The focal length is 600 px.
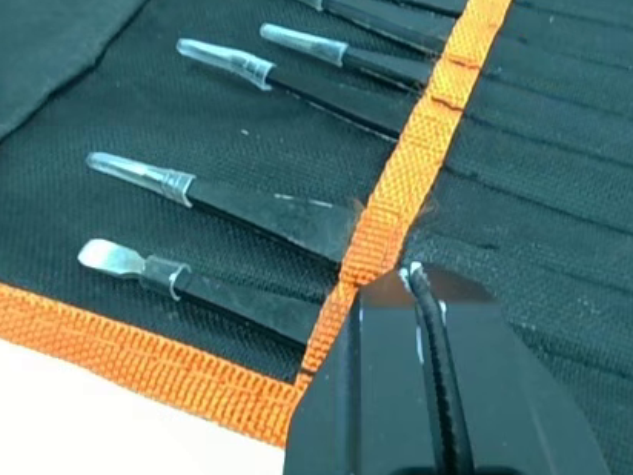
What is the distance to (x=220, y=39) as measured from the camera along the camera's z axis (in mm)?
151

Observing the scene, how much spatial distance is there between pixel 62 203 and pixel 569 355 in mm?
101

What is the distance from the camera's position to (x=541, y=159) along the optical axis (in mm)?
122

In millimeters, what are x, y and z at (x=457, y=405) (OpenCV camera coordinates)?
(15, 18, 63)

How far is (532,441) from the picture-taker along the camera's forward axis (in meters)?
0.059

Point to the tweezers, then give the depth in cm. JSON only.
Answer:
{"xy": [321, 51], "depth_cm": 14.4}

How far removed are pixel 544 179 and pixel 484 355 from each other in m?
0.063

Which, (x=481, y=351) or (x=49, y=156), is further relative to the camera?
(x=49, y=156)

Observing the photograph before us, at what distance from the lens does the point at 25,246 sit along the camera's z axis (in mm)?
118

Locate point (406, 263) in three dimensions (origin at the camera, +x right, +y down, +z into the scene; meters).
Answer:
(0.016, 0.005, 0.108)

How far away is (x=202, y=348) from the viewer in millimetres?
105

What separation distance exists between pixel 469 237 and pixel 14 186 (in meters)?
0.093

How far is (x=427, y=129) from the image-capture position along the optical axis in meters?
0.128

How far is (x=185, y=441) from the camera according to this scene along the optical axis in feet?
0.322

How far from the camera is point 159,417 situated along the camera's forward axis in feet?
0.329

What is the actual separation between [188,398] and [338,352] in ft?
0.126

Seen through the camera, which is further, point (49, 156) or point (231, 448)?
point (49, 156)
